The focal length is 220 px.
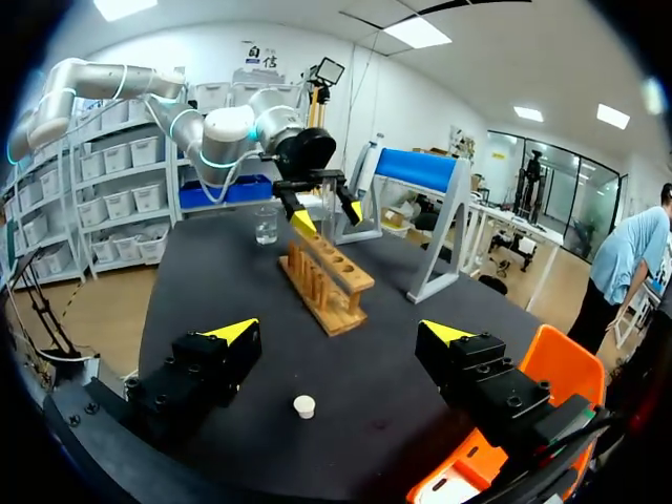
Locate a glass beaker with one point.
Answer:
[268, 223]

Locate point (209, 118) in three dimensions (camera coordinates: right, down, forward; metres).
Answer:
(-0.247, -0.240, 0.313)

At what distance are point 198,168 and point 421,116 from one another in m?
3.812

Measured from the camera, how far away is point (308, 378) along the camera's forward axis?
0.778 ft

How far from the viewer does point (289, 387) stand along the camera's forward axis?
0.221m

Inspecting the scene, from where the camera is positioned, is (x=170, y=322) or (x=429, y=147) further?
(x=429, y=147)

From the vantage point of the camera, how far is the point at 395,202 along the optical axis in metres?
3.504

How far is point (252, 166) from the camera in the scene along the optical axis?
2209mm

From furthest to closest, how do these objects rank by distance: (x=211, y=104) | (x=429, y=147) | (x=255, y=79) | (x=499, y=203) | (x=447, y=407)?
1. (x=499, y=203)
2. (x=429, y=147)
3. (x=255, y=79)
4. (x=211, y=104)
5. (x=447, y=407)

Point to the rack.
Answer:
(327, 277)

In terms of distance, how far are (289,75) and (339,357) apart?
8.968 feet

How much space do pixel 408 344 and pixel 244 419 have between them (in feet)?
0.812

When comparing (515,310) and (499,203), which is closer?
(515,310)

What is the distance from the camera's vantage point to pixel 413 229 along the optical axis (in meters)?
2.973

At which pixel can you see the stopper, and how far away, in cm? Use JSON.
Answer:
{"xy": [306, 405], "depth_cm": 18.0}

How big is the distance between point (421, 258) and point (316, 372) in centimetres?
42.3

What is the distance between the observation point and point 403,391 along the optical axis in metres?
0.223

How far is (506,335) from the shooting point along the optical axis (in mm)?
296

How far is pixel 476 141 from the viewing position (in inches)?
166.77

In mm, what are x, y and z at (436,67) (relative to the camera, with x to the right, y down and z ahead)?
(1498, -2785, 2387)
